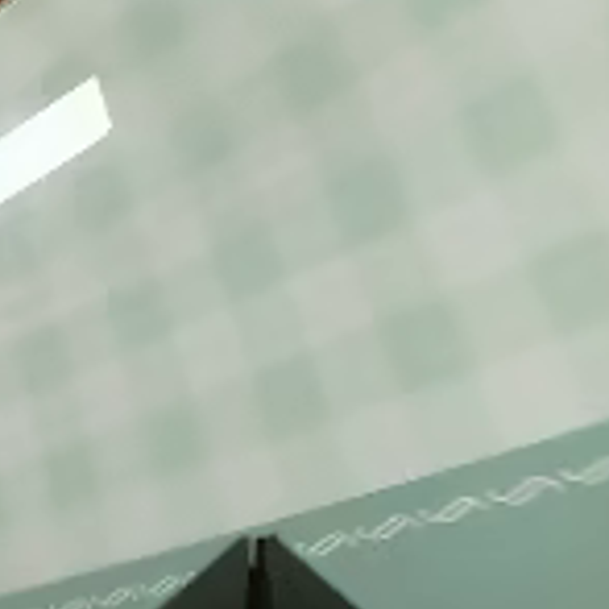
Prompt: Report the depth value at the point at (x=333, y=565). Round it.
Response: 48 centimetres

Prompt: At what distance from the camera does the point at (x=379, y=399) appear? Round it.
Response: 48 centimetres

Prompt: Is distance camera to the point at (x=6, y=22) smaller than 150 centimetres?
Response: yes

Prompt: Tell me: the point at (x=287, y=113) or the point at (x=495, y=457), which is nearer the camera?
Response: the point at (x=495, y=457)

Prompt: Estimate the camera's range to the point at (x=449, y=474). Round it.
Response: 46 centimetres

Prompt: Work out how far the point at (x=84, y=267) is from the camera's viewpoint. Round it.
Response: 58 centimetres

